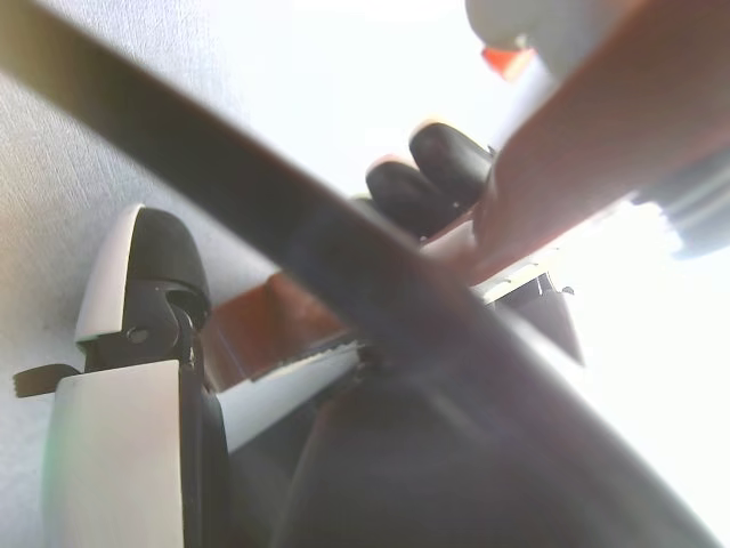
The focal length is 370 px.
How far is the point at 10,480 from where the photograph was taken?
217mm

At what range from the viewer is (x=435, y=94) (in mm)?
211

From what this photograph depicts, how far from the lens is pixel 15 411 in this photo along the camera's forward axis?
18.2 centimetres
